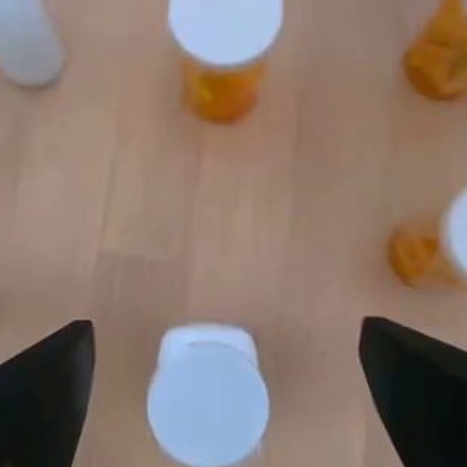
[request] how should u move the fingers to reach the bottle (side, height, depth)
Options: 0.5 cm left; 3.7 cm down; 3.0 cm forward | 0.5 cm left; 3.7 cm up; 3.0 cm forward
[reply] 0.5 cm left; 3.7 cm down; 3.0 cm forward
